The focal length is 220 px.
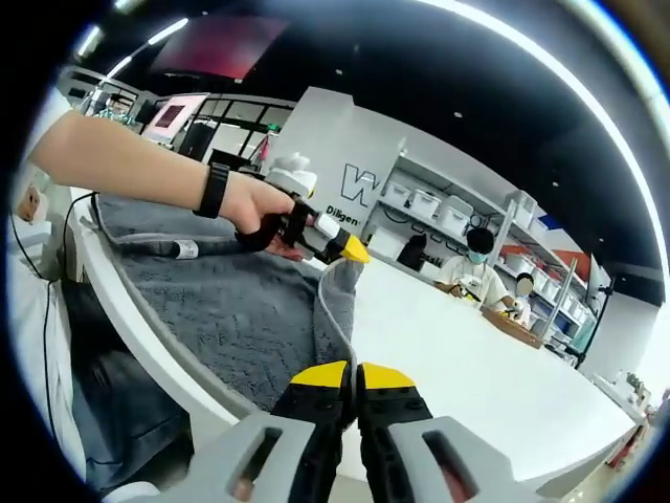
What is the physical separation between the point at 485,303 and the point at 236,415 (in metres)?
1.785

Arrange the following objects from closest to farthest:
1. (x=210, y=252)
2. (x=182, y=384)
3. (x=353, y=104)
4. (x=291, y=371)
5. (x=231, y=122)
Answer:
1. (x=182, y=384)
2. (x=291, y=371)
3. (x=210, y=252)
4. (x=353, y=104)
5. (x=231, y=122)

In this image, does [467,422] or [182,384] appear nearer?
[182,384]

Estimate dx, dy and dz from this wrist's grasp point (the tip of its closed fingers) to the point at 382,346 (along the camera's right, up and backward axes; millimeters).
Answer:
(30, -39, -106)

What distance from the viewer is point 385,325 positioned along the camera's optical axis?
0.998 feet

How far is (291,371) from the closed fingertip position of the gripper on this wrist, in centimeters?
5.3

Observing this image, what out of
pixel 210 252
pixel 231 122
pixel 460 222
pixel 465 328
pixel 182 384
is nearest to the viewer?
pixel 182 384

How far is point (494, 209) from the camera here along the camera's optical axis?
2065mm

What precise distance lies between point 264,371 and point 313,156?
306.4 centimetres

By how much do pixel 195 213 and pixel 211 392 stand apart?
204 mm

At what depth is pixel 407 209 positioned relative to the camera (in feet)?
7.314

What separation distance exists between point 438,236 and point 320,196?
1.633m

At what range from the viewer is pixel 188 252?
194 mm

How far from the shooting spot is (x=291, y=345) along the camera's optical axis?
165 millimetres

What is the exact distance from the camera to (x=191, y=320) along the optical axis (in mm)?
126

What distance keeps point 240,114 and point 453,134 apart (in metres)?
3.873

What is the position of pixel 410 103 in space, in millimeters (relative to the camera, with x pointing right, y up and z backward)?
(840, 2061, -2237)

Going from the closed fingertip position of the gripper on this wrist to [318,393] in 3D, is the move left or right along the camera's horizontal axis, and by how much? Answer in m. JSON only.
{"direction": "left", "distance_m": 0.022}

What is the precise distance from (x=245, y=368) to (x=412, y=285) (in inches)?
31.94

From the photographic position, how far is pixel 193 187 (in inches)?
7.28

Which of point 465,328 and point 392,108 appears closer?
point 465,328

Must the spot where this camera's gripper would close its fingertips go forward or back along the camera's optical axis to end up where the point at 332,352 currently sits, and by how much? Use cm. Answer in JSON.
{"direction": "forward", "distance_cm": 2.7}

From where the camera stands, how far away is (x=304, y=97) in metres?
2.589

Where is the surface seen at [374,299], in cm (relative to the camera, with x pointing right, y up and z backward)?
(5.3, -7.0, -41.4)

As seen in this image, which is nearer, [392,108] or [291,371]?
[291,371]

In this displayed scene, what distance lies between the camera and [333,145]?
8.966 feet

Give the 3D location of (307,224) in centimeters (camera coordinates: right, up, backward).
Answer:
(-4.9, 4.7, -27.3)
